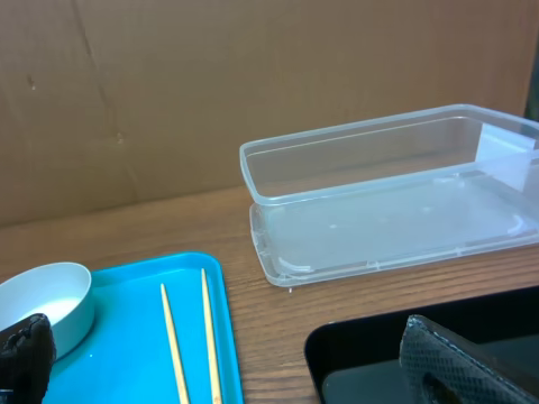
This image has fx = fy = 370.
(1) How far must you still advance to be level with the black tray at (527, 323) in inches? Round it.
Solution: Roughly 6 in.
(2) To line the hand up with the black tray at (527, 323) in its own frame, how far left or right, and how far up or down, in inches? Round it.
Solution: Right by 9 in, then down by 5 in.
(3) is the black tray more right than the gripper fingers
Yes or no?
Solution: Yes.
